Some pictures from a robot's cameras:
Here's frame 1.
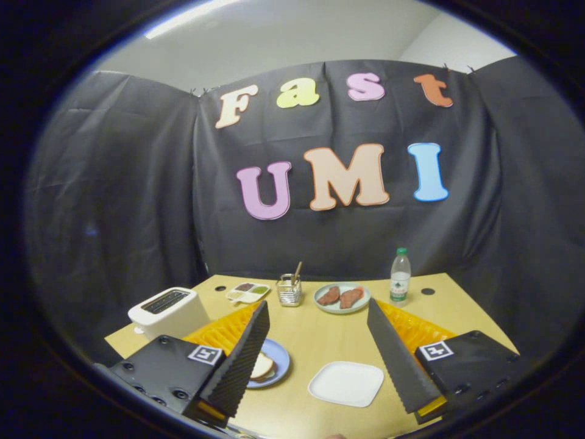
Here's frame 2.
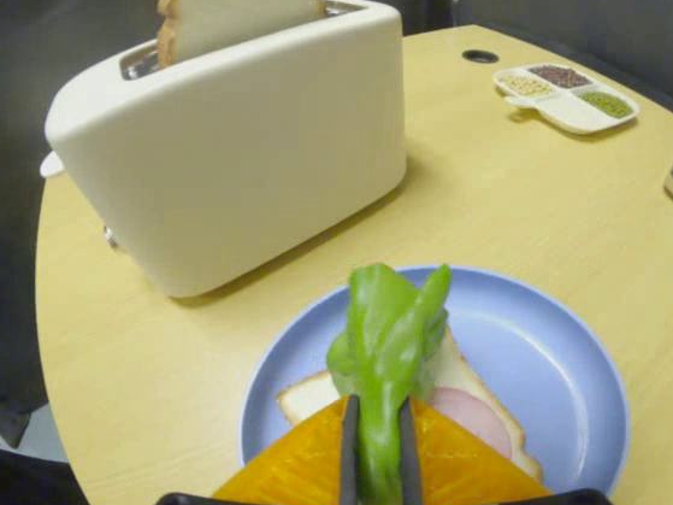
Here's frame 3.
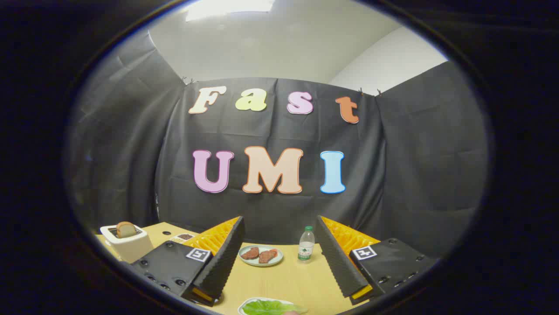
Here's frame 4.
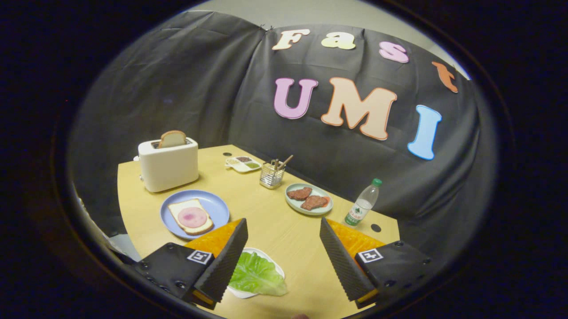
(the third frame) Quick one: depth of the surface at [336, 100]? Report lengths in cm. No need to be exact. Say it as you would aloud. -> Ninety-three centimetres
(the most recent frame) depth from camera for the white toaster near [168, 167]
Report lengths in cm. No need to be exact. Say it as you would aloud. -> Thirty-five centimetres
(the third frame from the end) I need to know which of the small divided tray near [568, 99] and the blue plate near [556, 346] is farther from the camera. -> The small divided tray
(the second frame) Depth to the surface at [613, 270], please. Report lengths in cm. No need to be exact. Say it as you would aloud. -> Twenty-four centimetres
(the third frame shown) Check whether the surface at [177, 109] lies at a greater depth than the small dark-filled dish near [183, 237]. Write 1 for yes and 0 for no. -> 1
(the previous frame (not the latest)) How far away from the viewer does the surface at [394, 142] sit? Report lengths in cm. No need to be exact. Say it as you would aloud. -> Seventy-eight centimetres
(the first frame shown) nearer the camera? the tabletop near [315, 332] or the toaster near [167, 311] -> The toaster
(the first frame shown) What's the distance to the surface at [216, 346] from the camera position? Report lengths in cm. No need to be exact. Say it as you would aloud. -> Eight centimetres
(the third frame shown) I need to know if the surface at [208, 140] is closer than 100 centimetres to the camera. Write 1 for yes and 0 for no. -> 1
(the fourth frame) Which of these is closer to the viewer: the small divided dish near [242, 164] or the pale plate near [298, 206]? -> The pale plate
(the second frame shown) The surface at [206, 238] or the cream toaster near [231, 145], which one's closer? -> The cream toaster near [231, 145]
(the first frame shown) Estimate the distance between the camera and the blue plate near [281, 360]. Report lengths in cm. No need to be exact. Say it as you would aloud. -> Thirty-six centimetres
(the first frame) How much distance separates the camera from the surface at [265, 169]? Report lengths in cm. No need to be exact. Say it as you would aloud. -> Ninety-three centimetres
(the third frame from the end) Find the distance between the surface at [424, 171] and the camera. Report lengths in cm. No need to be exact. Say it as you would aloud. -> Thirty-four centimetres
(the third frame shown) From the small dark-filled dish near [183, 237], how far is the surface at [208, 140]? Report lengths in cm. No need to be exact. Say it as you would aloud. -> Seventy centimetres
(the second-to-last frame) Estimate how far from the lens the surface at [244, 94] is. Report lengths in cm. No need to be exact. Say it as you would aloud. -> Ninety centimetres
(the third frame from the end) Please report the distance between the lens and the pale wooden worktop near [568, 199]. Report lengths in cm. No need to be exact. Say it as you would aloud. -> Thirty centimetres
